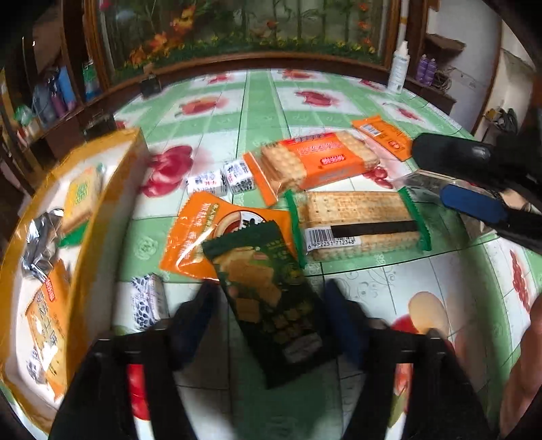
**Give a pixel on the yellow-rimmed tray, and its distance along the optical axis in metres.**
(101, 203), 0.111 metres

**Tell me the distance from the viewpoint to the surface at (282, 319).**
0.101 metres

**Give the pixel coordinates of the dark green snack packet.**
(271, 301)

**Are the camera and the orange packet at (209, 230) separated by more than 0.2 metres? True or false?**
False

